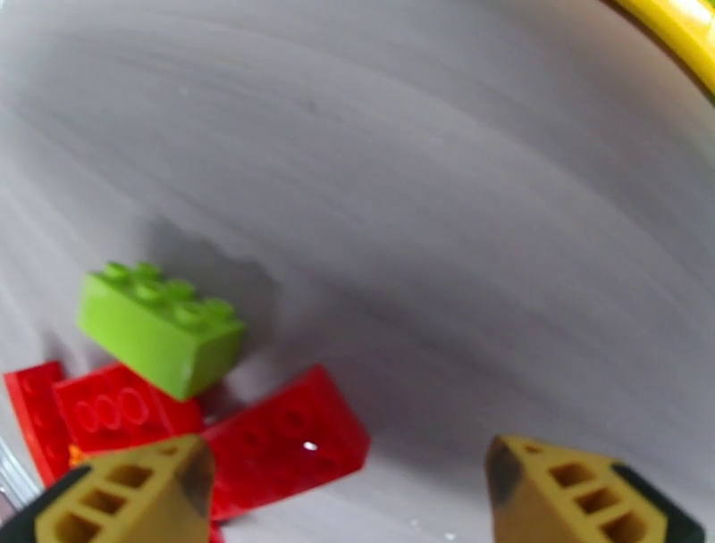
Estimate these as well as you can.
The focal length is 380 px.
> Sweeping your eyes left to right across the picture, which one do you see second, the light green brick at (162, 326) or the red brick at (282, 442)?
the red brick
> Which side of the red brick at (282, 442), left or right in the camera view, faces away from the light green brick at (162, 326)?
right
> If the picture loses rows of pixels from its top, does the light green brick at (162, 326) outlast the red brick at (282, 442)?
no
